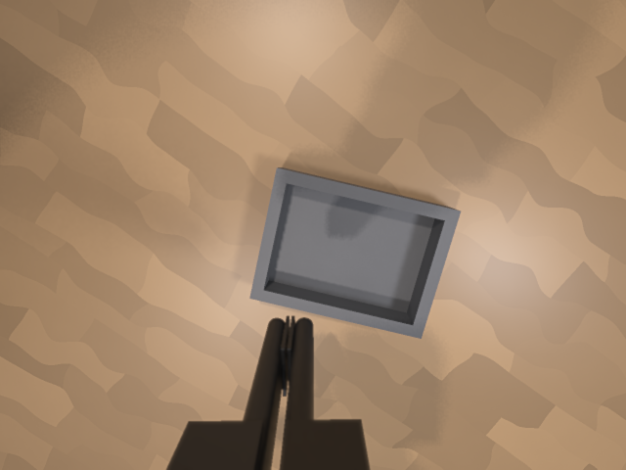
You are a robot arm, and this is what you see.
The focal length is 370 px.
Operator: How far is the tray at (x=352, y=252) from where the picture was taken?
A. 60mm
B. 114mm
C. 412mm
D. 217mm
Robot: D
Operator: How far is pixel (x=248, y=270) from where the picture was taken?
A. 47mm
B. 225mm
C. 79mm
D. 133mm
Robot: B
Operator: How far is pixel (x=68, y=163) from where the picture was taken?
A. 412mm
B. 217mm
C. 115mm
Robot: B
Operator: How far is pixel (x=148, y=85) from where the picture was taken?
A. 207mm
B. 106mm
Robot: A
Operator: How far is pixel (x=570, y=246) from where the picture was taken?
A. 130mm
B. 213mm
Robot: B
